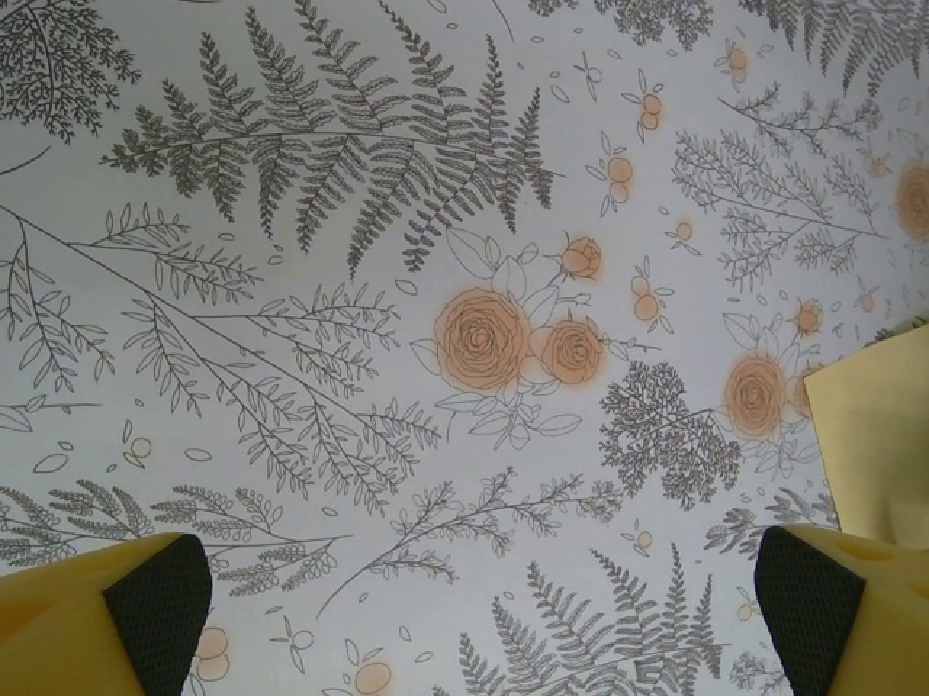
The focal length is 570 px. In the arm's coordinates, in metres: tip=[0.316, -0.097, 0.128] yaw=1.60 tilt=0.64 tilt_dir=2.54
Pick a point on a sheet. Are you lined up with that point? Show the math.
Sheet: at (887, 421)
Going straight down, the gripper lands at: (347, 463)
Gap right in the image ≈ 0.298 m
Gap up in the image ≈ 0.000 m
Image right, in the arm's axes = (cos(yaw), sin(yaw)) = (cos(1.60), sin(1.60)) = (-0.029, 1.000)
Image up, in the arm's axes = (-sin(yaw), cos(yaw)) = (-1.000, -0.029)
Move = gap right × image right + gap up × image up = 0.298 × (-0.029, 1.000) + 0.000 × (-1.000, -0.029) = (-0.009, 0.298) m
Target = tip + move = (0.316, -0.097) + (-0.009, 0.298) = (0.307, 0.201) m
Length of the move = √((-0.009)² + 0.298²) = 0.298 m
Lined up (within 0.02 m)? 0.298 ≥ 0.02, so no
